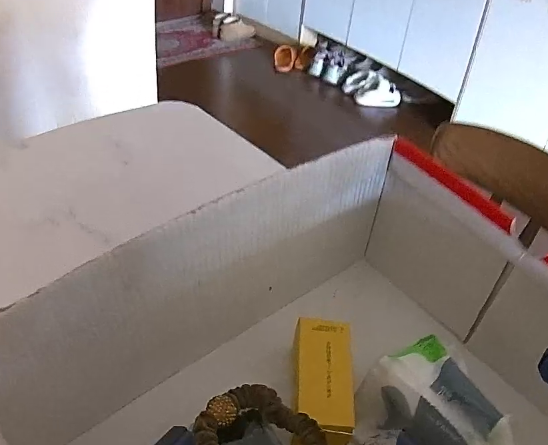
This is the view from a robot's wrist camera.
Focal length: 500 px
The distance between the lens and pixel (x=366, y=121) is 2138 mm.
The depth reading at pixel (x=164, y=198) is 410 mm.
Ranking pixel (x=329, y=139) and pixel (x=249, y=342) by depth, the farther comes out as pixel (x=329, y=139).
